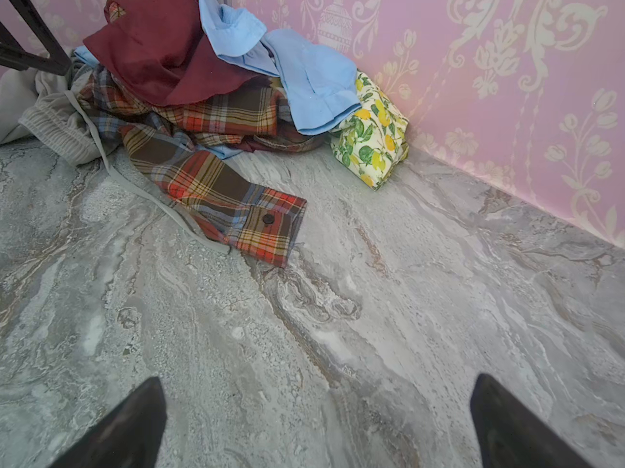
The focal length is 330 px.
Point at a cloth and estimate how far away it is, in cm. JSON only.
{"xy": [153, 47], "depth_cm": 40.4}
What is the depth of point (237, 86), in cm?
43.0
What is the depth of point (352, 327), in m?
0.289
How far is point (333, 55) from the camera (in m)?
0.534
